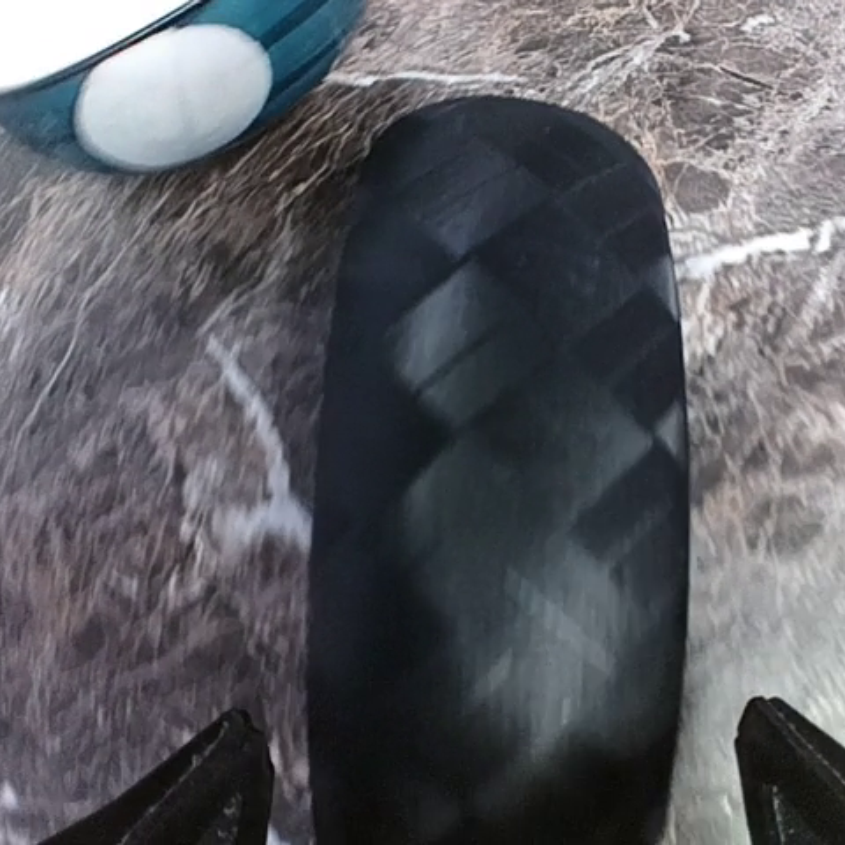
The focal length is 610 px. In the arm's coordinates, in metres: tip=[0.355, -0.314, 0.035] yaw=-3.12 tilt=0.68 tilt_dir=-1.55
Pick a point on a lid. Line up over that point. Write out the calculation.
Lid: at (51, 44)
Where the gripper would land: (507, 744)
Error right in the image ≈ -0.087 m
Error up in the image ≈ 0.124 m
Image right, in the arm's axes = (cos(yaw), sin(yaw)) = (cos(-3.12), sin(-3.12)) = (-1.000, -0.022)
Image up, in the arm's axes = (-sin(yaw), cos(yaw)) = (0.022, -1.000)
Move = error right × image right + error up × image up = -0.087 × (-1.000, -0.022) + 0.124 × (0.022, -1.000) = (0.090, -0.122) m
New position = tip + move = (0.355, -0.314) + (0.090, -0.122) = (0.445, -0.436) m
Length of the move = √(0.090² + (-0.122)²) = 0.152 m
Lined up already (within 0.02 m)? 0.152 ≥ 0.02, so no
